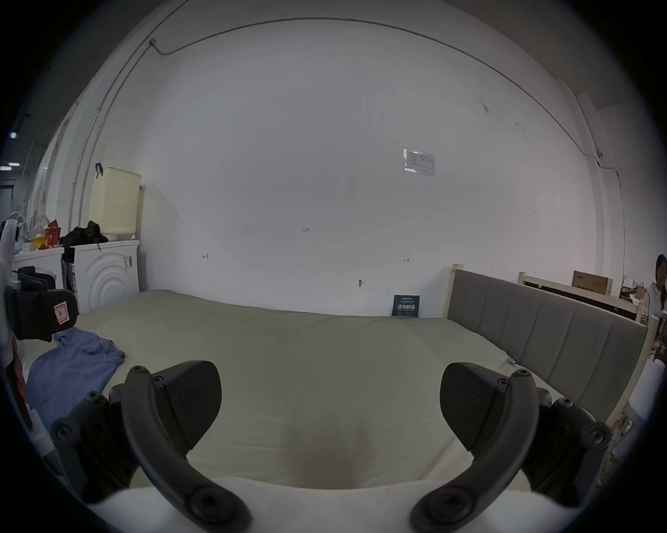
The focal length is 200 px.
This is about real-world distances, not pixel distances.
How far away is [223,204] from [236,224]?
16.1 cm

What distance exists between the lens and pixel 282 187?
3.453ft

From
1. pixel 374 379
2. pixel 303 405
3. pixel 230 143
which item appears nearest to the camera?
pixel 303 405

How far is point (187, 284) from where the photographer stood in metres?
1.093

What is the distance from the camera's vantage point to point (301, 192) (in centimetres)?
106.0

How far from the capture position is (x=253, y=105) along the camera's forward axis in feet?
3.158

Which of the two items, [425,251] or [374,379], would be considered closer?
[374,379]

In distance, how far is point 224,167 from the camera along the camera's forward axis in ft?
3.335

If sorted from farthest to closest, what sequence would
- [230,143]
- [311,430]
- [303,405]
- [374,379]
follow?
1. [230,143]
2. [374,379]
3. [303,405]
4. [311,430]

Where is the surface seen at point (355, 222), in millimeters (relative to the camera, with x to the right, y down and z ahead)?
(124, -249, 1094)

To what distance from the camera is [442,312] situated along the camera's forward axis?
3.815ft

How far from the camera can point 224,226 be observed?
3.489 ft

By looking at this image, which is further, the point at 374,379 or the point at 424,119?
the point at 424,119

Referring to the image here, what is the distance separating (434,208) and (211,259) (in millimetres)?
1429

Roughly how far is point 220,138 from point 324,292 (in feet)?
4.012

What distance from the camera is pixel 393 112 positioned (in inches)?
39.62

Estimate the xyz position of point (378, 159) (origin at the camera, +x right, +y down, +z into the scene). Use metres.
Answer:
(0.267, -0.645, 1.052)

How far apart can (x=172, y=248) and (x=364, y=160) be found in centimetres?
139.0

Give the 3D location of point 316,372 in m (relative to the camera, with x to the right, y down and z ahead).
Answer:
(-0.050, 0.321, 0.543)

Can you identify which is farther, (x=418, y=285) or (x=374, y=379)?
(x=418, y=285)

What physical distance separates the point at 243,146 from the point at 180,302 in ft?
3.366

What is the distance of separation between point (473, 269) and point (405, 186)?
73.9cm

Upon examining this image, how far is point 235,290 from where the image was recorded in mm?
1109
